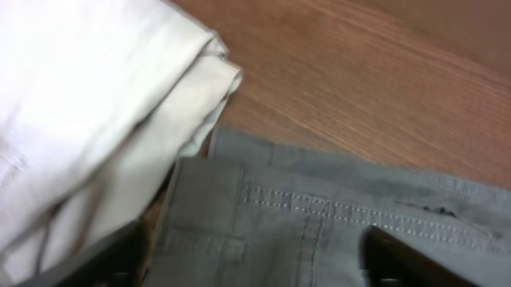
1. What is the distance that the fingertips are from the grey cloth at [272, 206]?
0.078 m
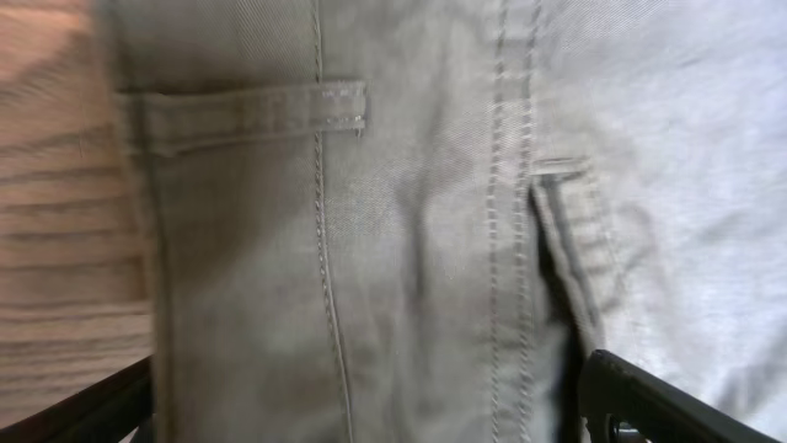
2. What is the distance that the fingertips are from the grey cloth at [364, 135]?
0.061 m
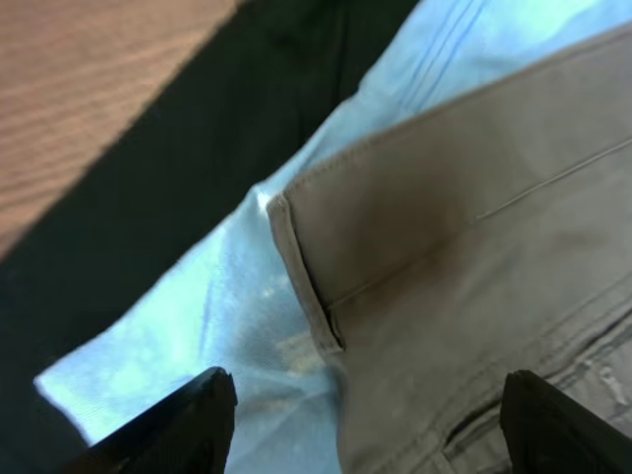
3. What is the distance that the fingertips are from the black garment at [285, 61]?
0.111 m
